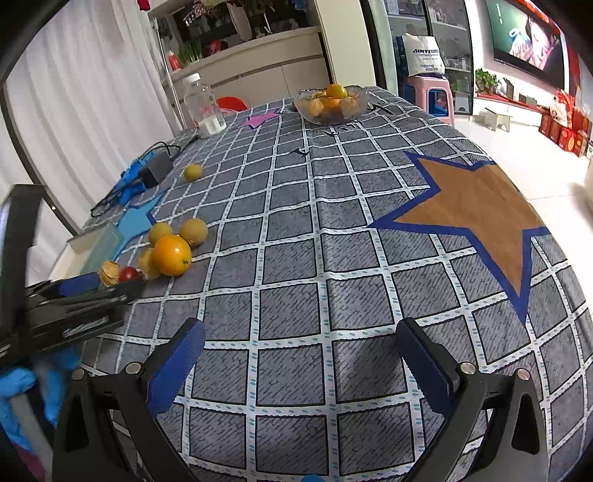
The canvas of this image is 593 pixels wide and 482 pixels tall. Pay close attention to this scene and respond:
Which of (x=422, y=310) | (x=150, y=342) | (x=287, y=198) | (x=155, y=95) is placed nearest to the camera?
(x=422, y=310)

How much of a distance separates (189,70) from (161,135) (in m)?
0.502

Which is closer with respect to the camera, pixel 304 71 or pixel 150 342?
pixel 150 342

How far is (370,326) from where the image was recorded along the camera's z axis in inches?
4.65

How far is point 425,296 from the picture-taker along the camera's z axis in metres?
0.119

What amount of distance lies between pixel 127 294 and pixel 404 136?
343 mm

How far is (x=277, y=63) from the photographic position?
1.101 metres

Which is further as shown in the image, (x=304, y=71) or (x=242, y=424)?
(x=304, y=71)

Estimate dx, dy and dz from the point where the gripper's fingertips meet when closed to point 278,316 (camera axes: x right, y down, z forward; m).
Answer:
(-0.014, 0.002, 0.006)

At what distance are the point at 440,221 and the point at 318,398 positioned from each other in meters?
0.147

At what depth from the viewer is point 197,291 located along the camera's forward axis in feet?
0.528

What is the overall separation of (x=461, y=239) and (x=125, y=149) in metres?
1.437

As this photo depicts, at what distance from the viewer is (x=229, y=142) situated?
374mm

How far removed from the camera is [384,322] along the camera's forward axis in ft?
0.384

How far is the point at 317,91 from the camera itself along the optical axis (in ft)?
1.136

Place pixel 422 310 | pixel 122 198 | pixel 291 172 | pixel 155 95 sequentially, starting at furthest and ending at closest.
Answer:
pixel 155 95 > pixel 122 198 > pixel 291 172 > pixel 422 310

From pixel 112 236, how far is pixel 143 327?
0.577 ft

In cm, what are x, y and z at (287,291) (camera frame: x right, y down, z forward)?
(-0.7, 2.4, 14.3)

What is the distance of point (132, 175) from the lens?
0.370 meters

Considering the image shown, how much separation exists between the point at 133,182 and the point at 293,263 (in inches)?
14.93

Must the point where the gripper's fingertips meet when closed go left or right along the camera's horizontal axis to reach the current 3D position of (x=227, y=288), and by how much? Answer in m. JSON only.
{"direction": "left", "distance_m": 0.052}

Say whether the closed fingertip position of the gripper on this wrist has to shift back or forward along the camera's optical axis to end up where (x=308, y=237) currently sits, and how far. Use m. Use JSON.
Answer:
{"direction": "forward", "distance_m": 0.041}

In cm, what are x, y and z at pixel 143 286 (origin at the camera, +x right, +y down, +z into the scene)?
(-14.5, 3.0, 17.6)

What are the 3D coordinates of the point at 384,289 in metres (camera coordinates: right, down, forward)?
(0.051, 0.022, 0.130)

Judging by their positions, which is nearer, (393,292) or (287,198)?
(393,292)

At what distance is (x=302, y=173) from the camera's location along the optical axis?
232 mm

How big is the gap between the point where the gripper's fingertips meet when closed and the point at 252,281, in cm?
4.7
